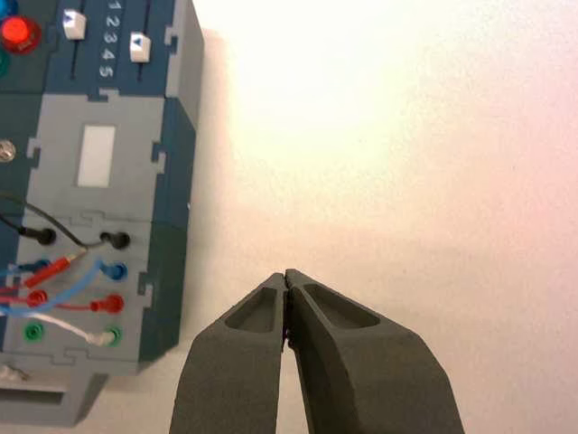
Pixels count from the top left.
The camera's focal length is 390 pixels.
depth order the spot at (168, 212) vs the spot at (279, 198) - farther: spot at (279, 198)
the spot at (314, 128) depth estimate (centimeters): 38.3
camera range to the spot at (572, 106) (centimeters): 39.5
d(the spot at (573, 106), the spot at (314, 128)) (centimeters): 25.7
